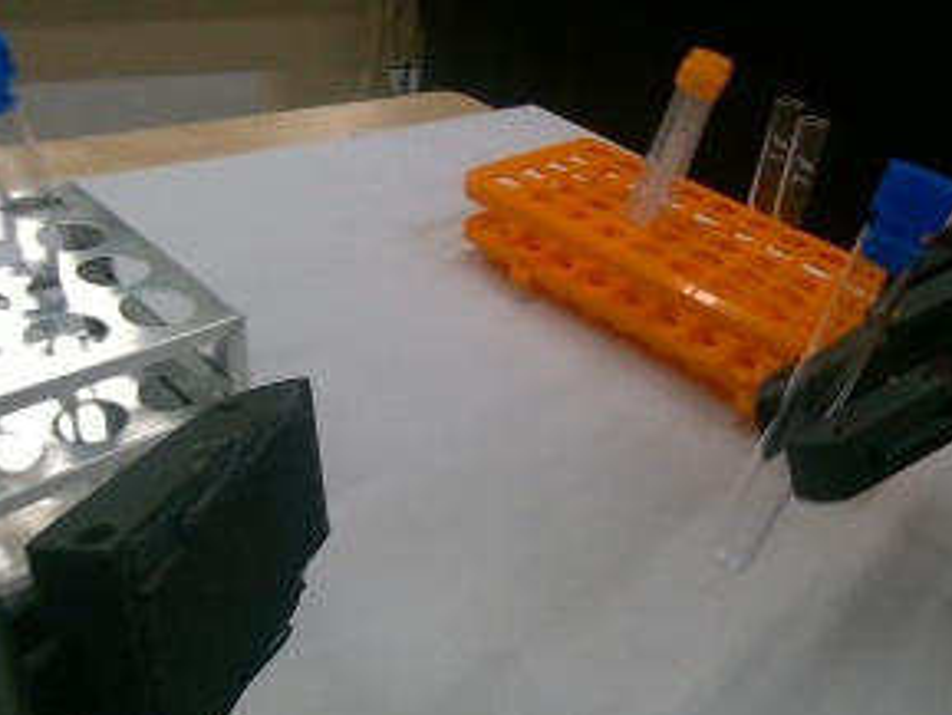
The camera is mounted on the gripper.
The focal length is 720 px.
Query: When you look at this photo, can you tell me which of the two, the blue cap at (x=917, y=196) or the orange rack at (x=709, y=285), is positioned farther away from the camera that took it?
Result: The orange rack is the more distant one.
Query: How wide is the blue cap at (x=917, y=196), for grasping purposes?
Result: 1.7 cm
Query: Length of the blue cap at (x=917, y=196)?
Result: It comes to about 2.4 cm.
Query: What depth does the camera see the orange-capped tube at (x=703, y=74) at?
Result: 32.0 cm from the camera.
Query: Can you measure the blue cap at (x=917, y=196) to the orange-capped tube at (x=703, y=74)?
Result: approx 18.1 cm
